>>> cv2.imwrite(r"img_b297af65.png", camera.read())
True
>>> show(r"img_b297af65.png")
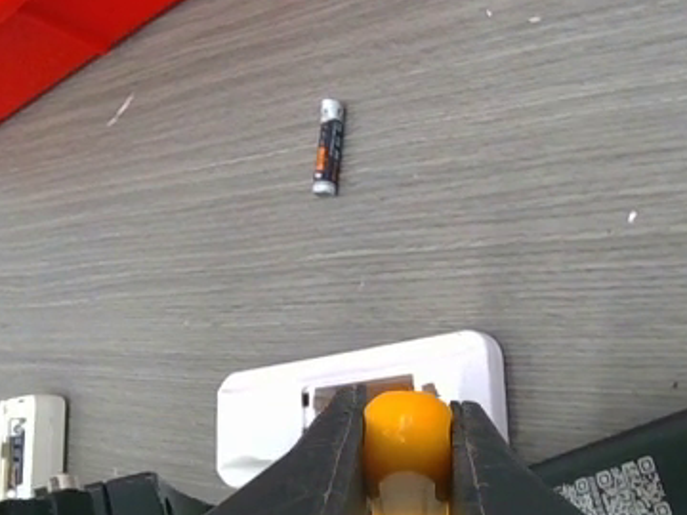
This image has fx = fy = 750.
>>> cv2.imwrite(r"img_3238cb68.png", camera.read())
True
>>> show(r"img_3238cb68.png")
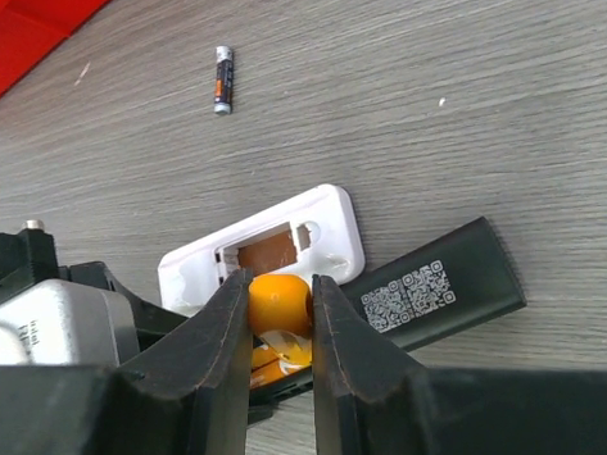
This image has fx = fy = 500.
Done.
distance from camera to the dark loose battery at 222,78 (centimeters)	30.2
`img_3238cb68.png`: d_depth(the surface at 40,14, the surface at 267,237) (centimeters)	11.2
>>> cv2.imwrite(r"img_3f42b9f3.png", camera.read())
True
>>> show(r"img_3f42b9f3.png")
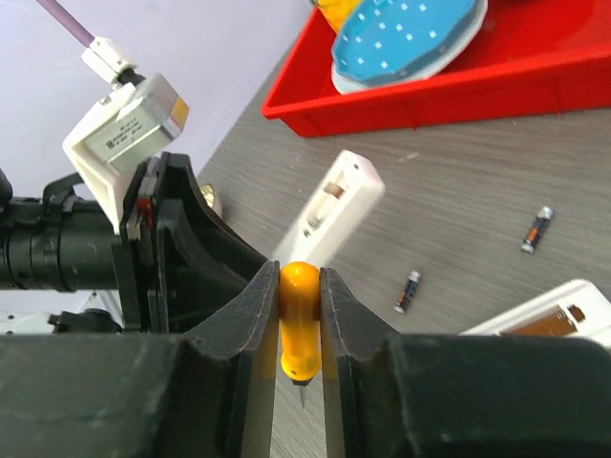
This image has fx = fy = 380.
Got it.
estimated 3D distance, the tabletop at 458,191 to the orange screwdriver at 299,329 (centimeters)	29.7
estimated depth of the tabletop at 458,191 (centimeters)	37.7
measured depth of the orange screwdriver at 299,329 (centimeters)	13.6
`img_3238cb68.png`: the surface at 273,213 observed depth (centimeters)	25.5
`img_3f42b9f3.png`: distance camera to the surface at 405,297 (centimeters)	34.9
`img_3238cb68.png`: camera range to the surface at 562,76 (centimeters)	20.6
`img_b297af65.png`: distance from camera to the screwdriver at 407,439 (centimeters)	12.4
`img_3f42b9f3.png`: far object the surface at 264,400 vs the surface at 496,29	surface at 496,29
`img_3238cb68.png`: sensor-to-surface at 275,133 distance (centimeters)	28.6
